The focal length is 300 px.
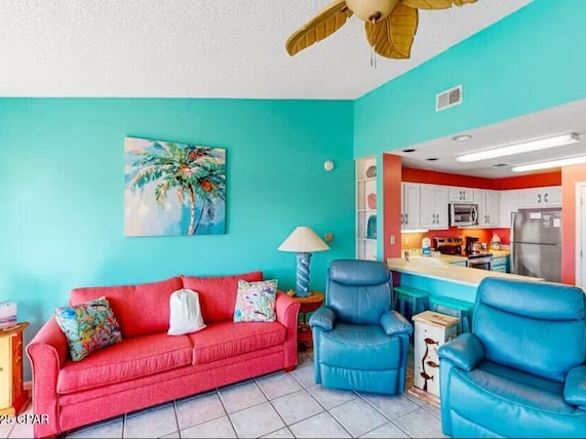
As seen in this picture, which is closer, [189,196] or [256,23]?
[256,23]

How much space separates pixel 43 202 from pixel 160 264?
104 cm

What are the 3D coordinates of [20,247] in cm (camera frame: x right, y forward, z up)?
(-216, 243, -22)

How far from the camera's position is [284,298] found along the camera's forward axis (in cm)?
274

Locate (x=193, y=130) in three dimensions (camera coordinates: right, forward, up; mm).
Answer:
(-989, 3002, 886)

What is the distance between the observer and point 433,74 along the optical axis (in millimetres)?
2524

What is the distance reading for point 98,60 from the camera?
220 centimetres

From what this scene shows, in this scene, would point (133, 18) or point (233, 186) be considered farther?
point (233, 186)

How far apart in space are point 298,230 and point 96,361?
1888 millimetres

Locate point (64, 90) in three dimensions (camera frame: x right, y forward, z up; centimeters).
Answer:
(-190, 253, 107)

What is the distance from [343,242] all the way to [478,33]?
2.33 meters

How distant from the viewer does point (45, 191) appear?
2.53 meters

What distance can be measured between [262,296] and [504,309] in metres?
1.89

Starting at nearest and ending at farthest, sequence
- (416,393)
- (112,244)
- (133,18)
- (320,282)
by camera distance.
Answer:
(133,18), (416,393), (112,244), (320,282)

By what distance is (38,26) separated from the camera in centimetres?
182

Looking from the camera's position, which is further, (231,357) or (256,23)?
(231,357)

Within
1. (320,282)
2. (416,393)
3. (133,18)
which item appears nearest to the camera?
(133,18)

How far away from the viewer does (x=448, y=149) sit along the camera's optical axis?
296 centimetres

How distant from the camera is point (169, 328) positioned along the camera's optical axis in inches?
97.0

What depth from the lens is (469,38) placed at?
2.24m

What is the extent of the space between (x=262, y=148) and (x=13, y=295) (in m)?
2.45

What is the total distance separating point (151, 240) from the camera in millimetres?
2856

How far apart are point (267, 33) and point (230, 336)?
2.24 meters
